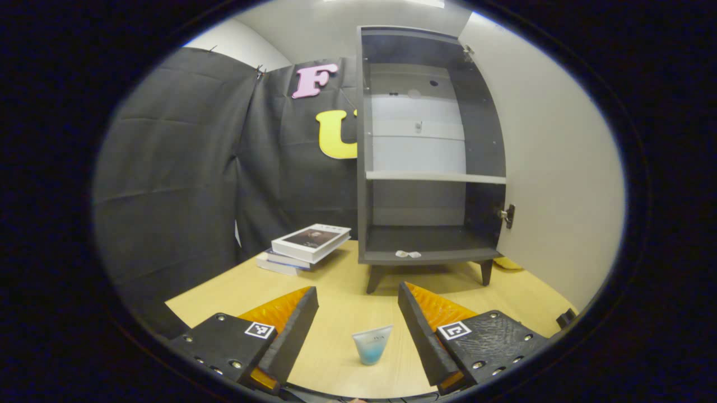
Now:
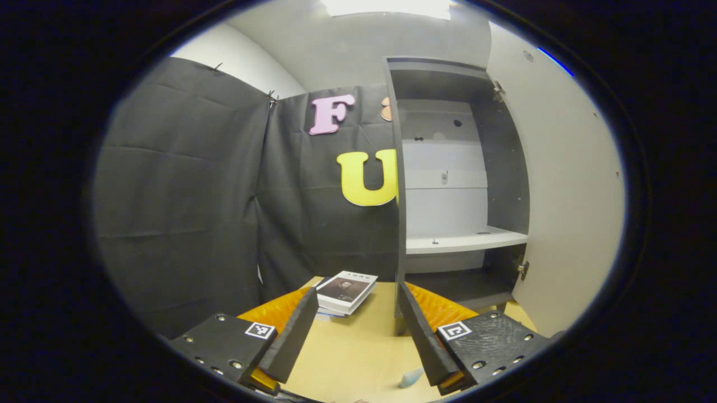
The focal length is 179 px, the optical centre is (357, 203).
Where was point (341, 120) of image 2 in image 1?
[323, 84]
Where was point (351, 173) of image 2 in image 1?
[329, 129]
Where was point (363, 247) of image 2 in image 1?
[338, 202]
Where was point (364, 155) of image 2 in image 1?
[342, 113]
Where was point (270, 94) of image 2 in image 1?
[258, 68]
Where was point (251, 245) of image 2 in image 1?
[229, 204]
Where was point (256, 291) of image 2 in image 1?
[232, 249]
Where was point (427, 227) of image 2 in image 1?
[400, 172]
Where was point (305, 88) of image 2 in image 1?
[291, 61]
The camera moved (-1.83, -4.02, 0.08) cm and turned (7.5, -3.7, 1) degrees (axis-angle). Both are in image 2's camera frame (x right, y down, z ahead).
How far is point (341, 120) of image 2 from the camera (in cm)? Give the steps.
In image 1: (323, 84)
Lens distortion: too large to triangulate
Depth ≈ 27.5 cm
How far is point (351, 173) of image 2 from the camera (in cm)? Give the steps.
In image 1: (329, 129)
Lens distortion: too large to triangulate
Depth ≈ 25.6 cm
